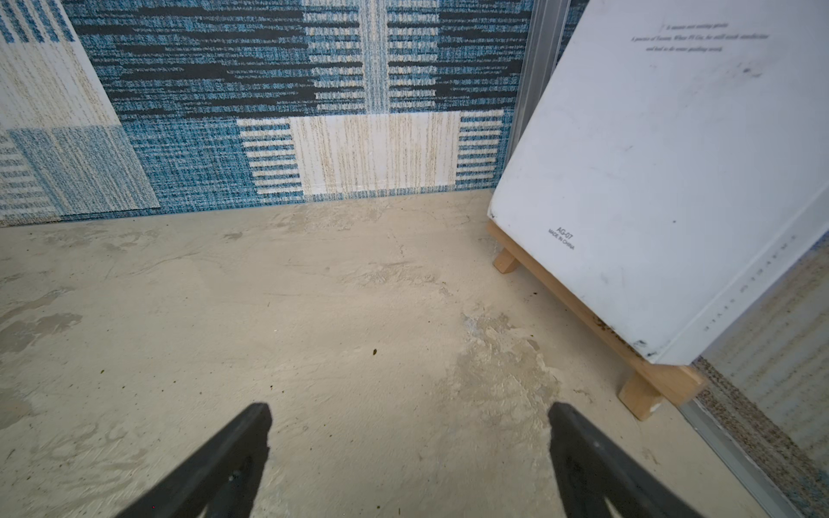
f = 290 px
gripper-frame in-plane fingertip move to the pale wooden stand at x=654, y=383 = right 148 mm and down 56 mm
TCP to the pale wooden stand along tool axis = 65 mm
